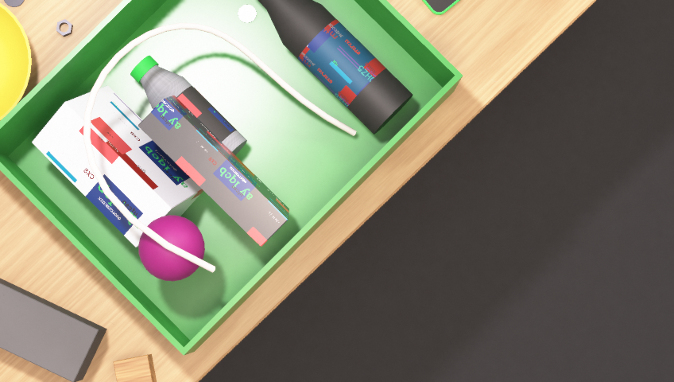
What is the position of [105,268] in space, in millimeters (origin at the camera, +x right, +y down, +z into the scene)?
(-234, 78, 1534)

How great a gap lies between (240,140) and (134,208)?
143 millimetres

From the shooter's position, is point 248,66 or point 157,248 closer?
point 157,248

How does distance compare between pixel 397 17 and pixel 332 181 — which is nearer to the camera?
pixel 397 17

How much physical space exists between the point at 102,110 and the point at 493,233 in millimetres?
858

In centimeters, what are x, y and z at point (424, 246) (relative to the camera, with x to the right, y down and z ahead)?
(13.1, 8.3, 228.4)

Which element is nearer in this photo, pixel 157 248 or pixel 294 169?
pixel 157 248

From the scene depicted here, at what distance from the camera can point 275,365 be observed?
227.0 cm

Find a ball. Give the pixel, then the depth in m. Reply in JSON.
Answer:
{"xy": [166, 259], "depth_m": 1.506}

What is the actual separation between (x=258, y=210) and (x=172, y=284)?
181mm

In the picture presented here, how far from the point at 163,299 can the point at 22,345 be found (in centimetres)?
15.9

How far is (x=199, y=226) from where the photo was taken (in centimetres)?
165.4

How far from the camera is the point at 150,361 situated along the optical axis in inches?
63.96

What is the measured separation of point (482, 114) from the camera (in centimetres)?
229.9

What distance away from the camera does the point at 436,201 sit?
7.509ft

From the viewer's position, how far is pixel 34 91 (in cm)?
154.7

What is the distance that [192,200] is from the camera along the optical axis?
1.62 meters

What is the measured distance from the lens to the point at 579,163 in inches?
90.30
